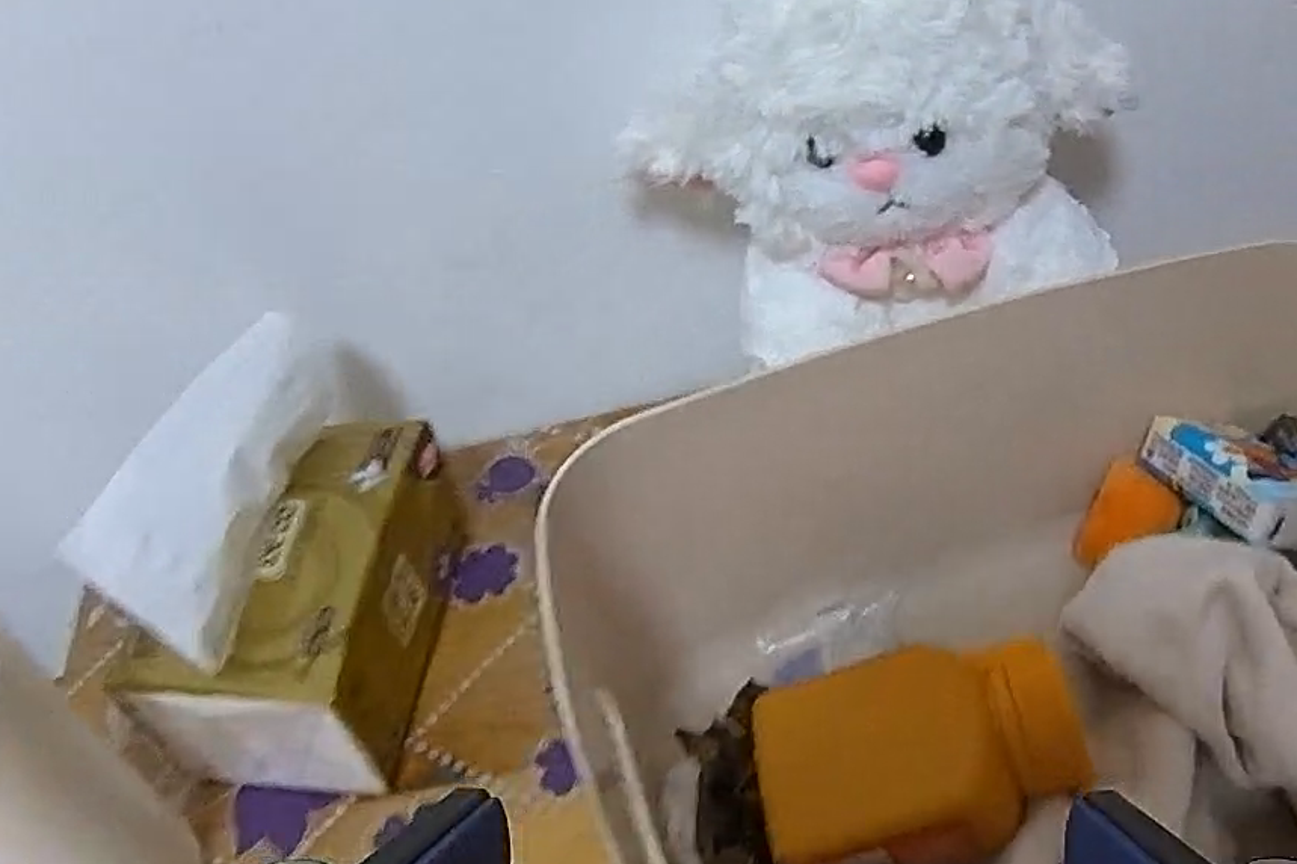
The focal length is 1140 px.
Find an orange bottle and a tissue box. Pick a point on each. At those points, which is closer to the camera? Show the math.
Orange bottle: at (906, 768), depth ~ 26.6 cm
Tissue box: at (310, 700), depth ~ 34.2 cm
Compare the depths: 26.6 < 34.2
Closer: orange bottle
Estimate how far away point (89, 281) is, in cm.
39.6
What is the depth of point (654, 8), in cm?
37.8
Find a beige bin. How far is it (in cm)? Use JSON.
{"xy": [930, 461], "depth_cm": 37.2}
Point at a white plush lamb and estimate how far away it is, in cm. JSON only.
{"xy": [881, 100], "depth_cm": 31.6}
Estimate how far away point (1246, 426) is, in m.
0.396
